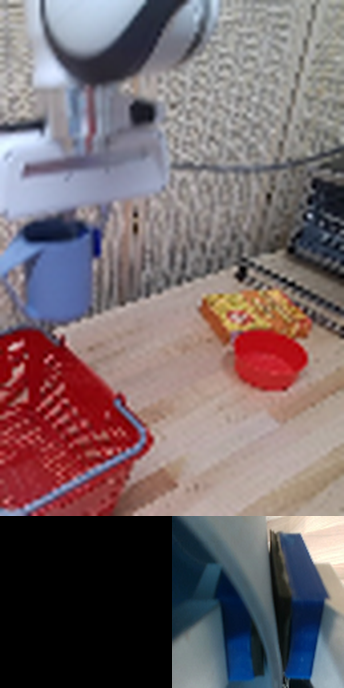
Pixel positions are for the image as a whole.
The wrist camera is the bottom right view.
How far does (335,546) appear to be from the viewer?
38.6 cm

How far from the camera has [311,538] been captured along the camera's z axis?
0.394m

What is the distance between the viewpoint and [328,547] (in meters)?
0.391

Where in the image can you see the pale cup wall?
(258, 590)

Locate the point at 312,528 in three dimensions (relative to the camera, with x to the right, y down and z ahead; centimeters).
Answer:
(12.6, -12.7, 38.9)

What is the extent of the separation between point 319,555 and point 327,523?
0.056m

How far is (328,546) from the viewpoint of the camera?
15.37 inches

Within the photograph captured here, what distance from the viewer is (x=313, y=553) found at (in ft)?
1.322

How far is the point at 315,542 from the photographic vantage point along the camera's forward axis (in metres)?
0.395

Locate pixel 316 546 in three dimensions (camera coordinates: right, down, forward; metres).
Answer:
(0.138, -0.098, 0.397)

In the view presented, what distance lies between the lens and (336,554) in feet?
1.281

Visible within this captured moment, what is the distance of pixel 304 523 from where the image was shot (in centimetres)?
39.2
